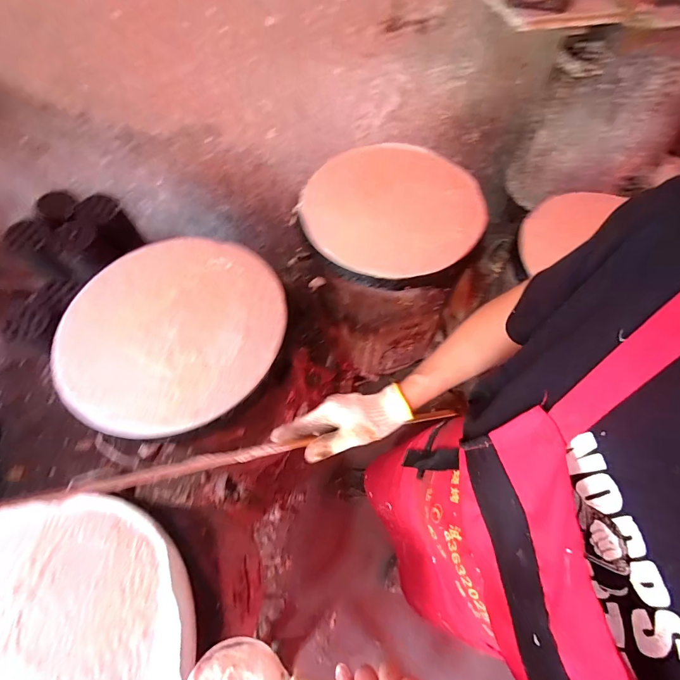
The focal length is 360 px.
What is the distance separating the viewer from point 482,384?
0.41 metres

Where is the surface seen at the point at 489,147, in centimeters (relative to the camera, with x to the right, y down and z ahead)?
(56.7, -73.4, 137.2)

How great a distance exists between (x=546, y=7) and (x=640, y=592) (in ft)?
3.40

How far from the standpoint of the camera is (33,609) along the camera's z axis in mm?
436

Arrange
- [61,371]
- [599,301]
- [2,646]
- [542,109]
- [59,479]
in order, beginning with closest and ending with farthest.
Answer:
[599,301] → [2,646] → [61,371] → [542,109] → [59,479]

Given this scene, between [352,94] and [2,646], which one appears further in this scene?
[352,94]

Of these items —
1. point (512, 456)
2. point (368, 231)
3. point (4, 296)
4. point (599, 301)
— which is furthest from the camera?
point (4, 296)

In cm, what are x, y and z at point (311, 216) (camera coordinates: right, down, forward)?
(-5.9, -25.3, 74.2)

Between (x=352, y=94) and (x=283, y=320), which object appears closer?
(x=283, y=320)

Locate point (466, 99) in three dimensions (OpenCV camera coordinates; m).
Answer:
(0.420, -0.796, 1.194)

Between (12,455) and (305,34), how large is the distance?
163.4cm

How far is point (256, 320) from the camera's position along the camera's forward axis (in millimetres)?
629

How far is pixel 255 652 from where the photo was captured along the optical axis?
0.35 meters

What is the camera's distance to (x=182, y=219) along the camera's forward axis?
56.00 inches

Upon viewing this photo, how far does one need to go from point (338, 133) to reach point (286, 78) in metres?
0.25

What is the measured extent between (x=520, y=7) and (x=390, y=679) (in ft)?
3.73

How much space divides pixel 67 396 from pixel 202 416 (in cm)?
21.9

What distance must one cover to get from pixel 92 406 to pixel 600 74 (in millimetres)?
1305

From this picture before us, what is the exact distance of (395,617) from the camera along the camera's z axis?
109.2 centimetres

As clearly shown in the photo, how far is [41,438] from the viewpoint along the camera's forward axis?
133.5 centimetres

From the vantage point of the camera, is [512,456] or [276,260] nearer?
[512,456]

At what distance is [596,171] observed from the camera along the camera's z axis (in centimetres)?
103.5

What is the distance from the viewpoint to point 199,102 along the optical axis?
1055mm
